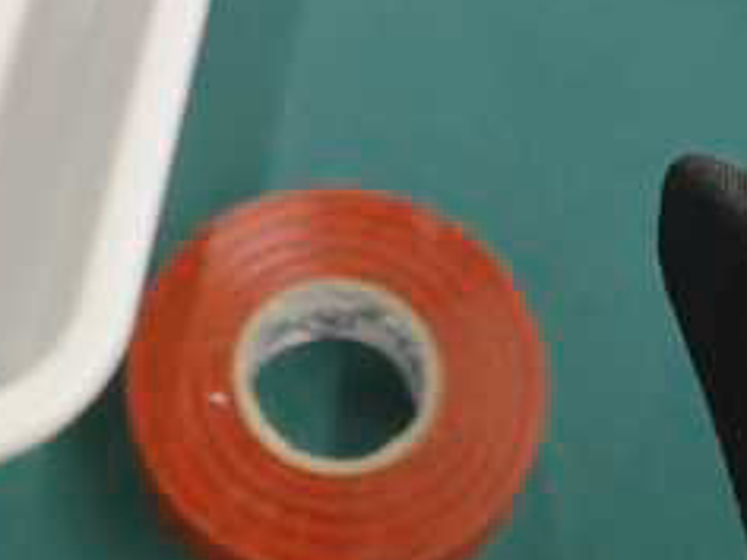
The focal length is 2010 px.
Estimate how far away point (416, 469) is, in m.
0.346
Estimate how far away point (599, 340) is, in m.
0.380
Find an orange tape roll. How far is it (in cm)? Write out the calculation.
Location: (314, 533)
Opposite edges: (128, 400), (546, 400)
Size in pixels = 546 - 128 = 418 px
True size ~ 7.3 cm
Distance = focal length * true size / size in pixels = 2010 * 7.3 / 418 = 35.1 cm
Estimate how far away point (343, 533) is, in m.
0.340
